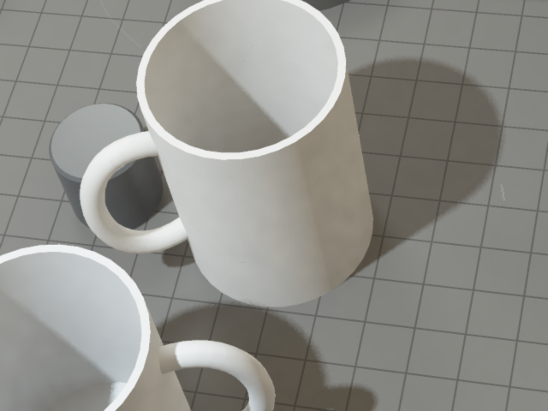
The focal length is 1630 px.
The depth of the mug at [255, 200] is 63 centimeters.
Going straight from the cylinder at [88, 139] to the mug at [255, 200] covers 11 centimeters.
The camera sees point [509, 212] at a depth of 71 centimeters.
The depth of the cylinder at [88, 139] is 71 centimeters.
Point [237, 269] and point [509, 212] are 12 centimeters apart.
